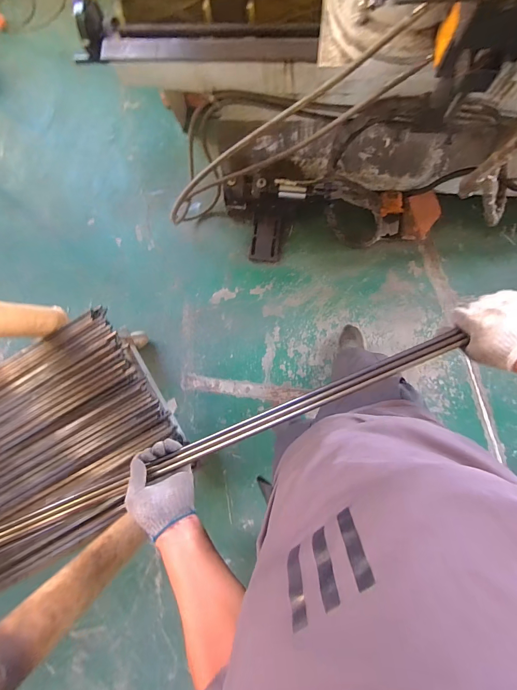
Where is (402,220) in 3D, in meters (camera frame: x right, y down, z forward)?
(0.622, -0.535, 1.408)

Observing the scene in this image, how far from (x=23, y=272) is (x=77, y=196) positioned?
0.45 metres

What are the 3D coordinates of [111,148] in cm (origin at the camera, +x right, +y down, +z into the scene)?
(-68.6, -91.6, 152.4)

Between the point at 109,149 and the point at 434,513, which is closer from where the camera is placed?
the point at 434,513

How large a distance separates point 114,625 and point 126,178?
201.9 centimetres

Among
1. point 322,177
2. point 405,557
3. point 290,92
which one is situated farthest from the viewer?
point 322,177

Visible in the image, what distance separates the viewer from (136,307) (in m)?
1.54

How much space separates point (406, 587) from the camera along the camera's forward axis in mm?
201

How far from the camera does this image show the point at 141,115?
1.53 m

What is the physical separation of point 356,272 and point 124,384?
1063mm

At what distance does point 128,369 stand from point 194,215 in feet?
3.02

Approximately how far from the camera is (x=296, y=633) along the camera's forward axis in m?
0.22

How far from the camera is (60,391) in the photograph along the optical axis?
91.7 centimetres

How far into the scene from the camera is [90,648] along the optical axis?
1438 mm

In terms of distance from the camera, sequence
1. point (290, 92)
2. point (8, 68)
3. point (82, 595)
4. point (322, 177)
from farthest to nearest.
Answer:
point (8, 68), point (322, 177), point (290, 92), point (82, 595)

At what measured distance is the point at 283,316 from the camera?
1.50 metres

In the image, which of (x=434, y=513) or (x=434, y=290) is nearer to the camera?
(x=434, y=513)

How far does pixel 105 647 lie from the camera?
1444mm

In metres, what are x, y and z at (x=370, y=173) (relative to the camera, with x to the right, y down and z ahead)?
(0.448, -0.683, 1.303)

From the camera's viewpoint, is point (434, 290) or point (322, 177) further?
point (434, 290)

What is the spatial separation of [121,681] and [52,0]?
10.370 ft

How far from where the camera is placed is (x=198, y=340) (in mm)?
1501

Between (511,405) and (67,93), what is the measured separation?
8.228 ft
